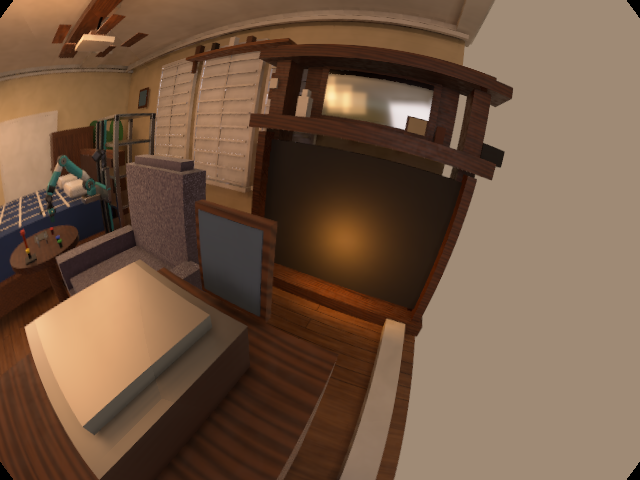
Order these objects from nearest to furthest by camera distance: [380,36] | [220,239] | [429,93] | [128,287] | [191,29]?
[128,287]
[220,239]
[429,93]
[380,36]
[191,29]

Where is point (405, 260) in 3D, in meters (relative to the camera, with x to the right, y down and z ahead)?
(0.757, 0.181, 1.978)

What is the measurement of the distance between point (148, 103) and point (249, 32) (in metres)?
2.510

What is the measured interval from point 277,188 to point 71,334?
208.1 cm

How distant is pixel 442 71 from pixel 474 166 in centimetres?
76.4

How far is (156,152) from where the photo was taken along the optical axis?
10.541 ft

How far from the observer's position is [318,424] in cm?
116.1

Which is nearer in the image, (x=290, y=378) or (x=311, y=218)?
(x=290, y=378)

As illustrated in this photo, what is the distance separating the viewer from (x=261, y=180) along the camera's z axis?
209.4cm

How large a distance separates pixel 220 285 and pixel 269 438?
1.202ft

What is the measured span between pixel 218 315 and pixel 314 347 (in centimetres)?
24.6

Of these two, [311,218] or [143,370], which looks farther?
[311,218]

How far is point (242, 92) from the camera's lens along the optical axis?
92.07 inches

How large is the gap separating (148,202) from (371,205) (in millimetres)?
1662

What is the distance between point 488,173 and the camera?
1.376 m

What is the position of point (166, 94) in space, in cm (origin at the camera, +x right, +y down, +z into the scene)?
(-251.1, -238.0, 273.7)

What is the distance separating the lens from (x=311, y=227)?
86.49 inches

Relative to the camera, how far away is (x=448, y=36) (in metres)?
1.443

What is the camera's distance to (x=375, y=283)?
216.2 centimetres

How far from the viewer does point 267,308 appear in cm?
51.2

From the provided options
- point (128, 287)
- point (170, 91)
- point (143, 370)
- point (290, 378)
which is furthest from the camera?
point (170, 91)

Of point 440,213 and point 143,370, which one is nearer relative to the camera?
point 143,370

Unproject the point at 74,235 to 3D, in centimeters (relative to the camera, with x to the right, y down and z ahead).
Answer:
(-188.0, -3.4, 108.7)
